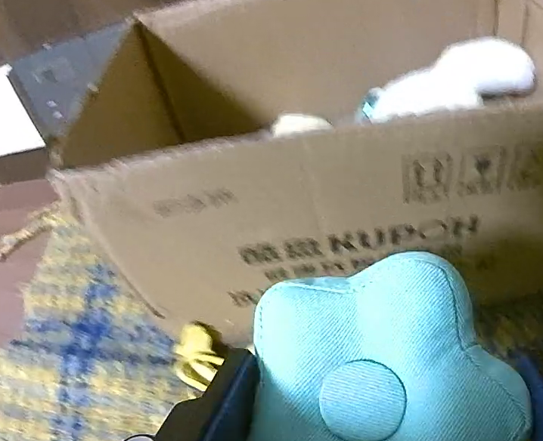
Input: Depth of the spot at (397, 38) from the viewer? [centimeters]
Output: 26.1 centimeters
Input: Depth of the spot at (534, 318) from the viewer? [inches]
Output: 9.2 inches
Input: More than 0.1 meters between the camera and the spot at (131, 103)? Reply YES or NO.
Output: YES
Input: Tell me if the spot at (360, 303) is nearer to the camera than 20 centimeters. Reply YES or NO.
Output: YES
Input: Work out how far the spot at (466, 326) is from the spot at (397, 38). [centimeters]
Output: 21.6 centimeters
